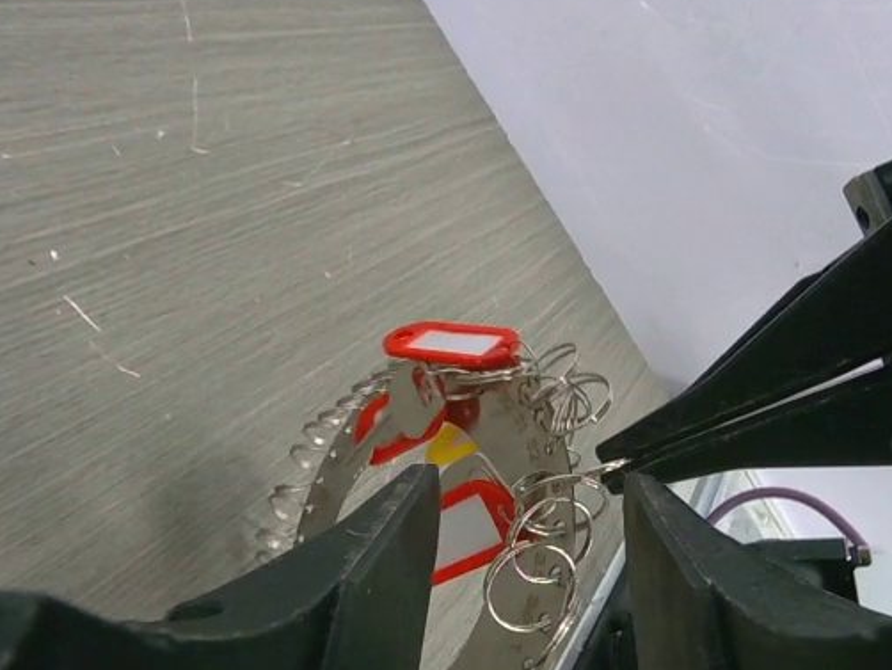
Query: Say right or left: where are the gripper jaws relative to the yellow tag seen at (450, 446) in the photo?
Result: right
Query: The red tag seen at (452, 342) left or right of gripper?
Result: left
Query: Using the red tag seen at (452, 342) as the anchor, which vertical direction in the image is the yellow tag seen at (450, 446)? Answer up or down.
Result: down
Query: Would moving the gripper ahead by 0.019 metres carry its fingertips past the yellow tag seen at (450, 446)? Reply YES or NO.
Result: NO
